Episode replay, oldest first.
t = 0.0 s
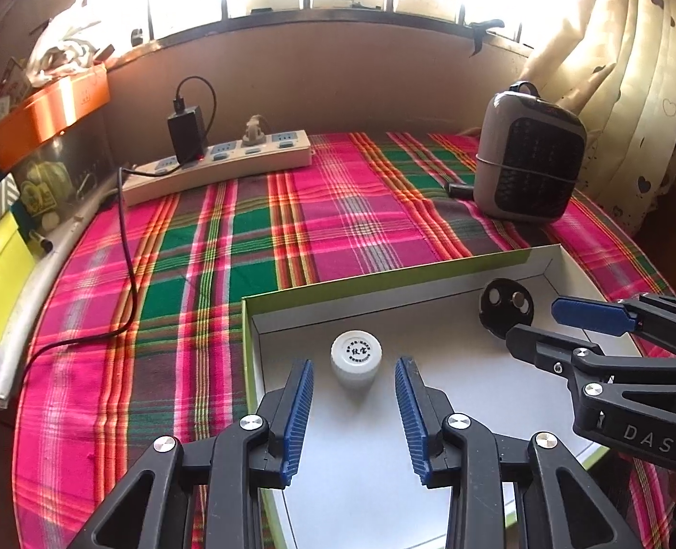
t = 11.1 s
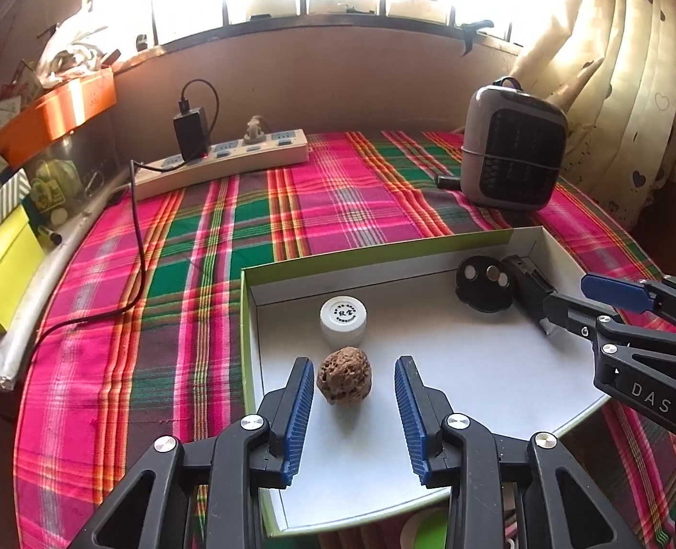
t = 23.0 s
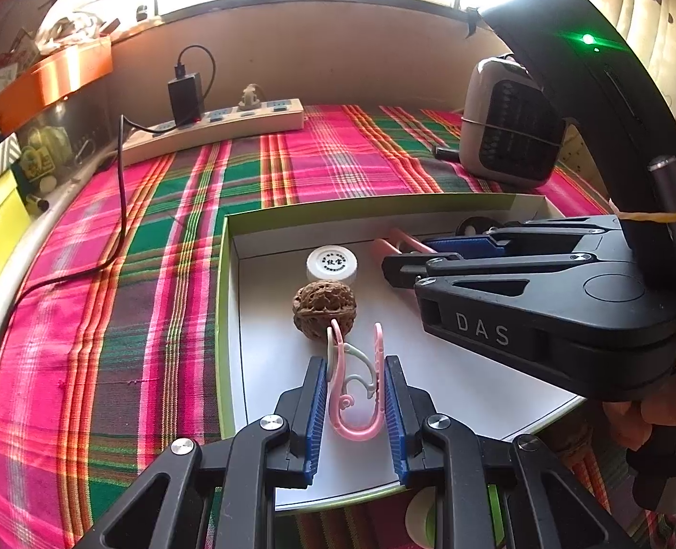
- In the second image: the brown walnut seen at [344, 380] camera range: 0.131 meters.
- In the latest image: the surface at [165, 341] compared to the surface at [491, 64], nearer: The surface at [165, 341].
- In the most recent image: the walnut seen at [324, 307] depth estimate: 0.130 meters.
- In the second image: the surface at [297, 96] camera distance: 0.461 meters.
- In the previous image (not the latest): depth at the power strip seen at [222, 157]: 0.341 meters.
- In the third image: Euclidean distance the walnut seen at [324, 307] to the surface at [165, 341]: 0.093 meters.
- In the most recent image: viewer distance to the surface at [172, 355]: 0.136 meters.
